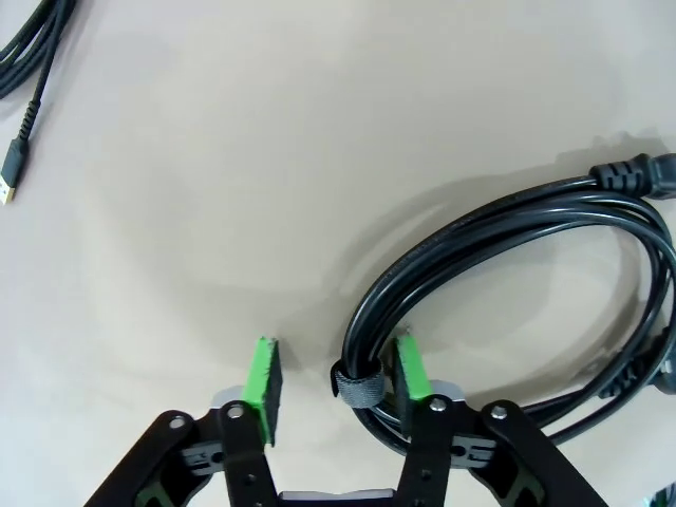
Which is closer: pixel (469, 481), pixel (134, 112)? pixel (134, 112)
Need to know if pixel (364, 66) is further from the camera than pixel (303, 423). no
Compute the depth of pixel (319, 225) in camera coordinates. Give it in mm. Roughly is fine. 141 mm
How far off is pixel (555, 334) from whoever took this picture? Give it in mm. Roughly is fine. 148 mm
